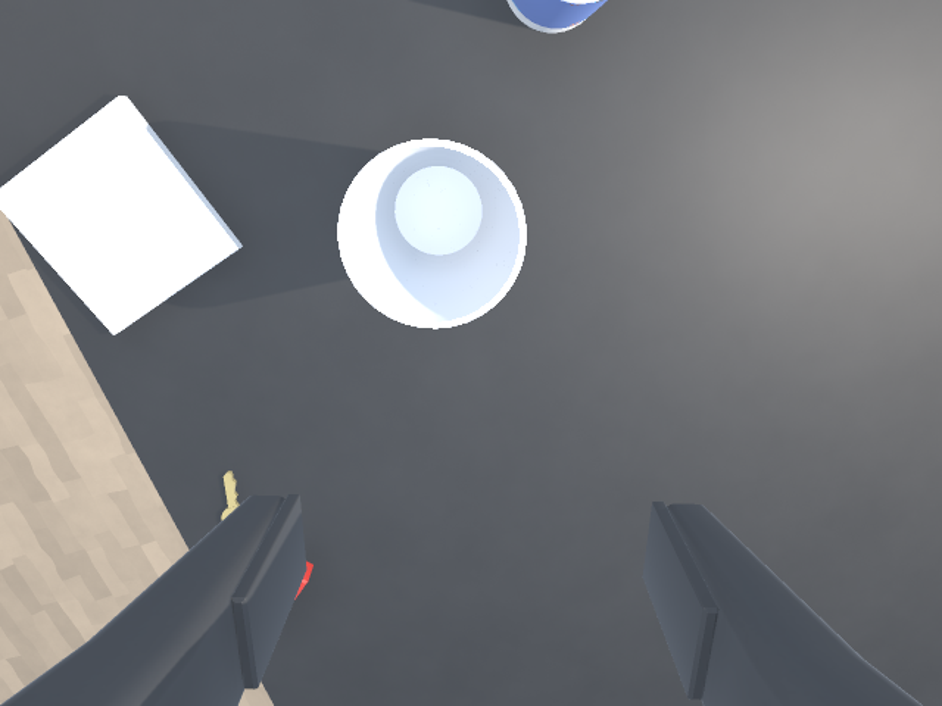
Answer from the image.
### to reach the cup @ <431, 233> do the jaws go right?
no

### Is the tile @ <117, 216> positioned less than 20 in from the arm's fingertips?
yes

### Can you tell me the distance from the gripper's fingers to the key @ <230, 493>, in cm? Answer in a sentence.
From the end effector fingertips to the key @ <230, 493> it is 36.2 cm.

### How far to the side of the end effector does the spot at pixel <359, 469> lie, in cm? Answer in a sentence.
The lateral move that lines the hand up with the spot at pixel <359, 469> is 8.2 cm to the left.

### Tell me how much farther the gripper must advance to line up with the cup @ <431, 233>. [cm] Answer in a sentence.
In the pointing direction, the distance still to close between the jaws and the cup @ <431, 233> is 27.5 cm.

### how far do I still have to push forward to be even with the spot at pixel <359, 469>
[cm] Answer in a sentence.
Depth-wise, along the approach, the spot at pixel <359, 469> lies in front of the fingers by 27.9 cm.

